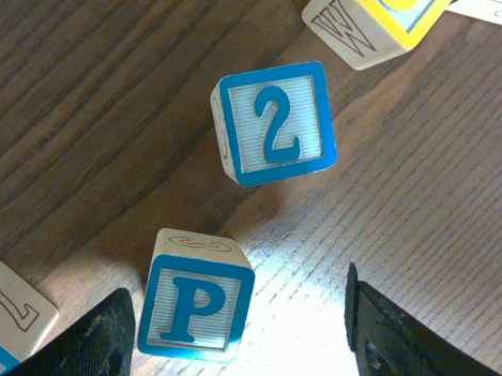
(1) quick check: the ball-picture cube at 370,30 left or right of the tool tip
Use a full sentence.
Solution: Aligning the TCP with the ball-picture cube at 370,30 requires a shift to the right.
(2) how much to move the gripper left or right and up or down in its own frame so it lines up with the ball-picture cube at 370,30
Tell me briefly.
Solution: Go 3.9 cm right and 7.2 cm up.
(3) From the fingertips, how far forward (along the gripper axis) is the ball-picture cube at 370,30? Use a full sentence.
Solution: Along where the gripper points, the separation between its tips and the ball-picture cube at 370,30 is 3.8 cm.
